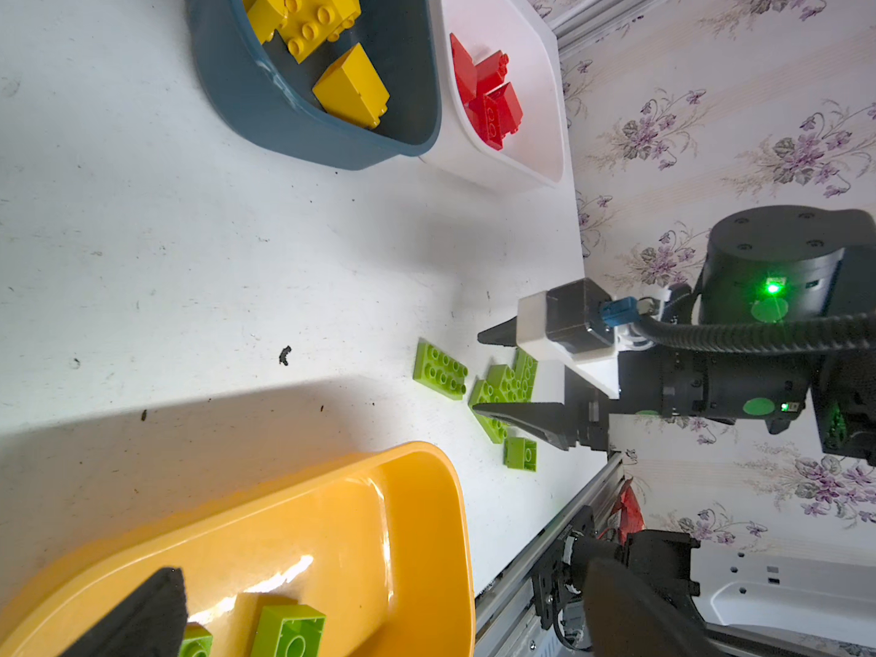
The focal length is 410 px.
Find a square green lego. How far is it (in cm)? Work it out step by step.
Position in the image: (289, 633)
Edges: (254, 642), (317, 655)
Span in the image = √((317 − 254)² + (655 − 642)²) = 64 px
Actual span ≈ 3.7 cm
Depth = focal length × actual span ÷ span in the image = 410 × 3.7 ÷ 64 = 23.7 cm
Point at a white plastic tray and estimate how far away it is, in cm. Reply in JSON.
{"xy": [493, 21], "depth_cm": 42.7}
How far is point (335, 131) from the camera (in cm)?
22.2
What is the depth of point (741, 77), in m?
0.627
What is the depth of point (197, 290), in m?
0.224
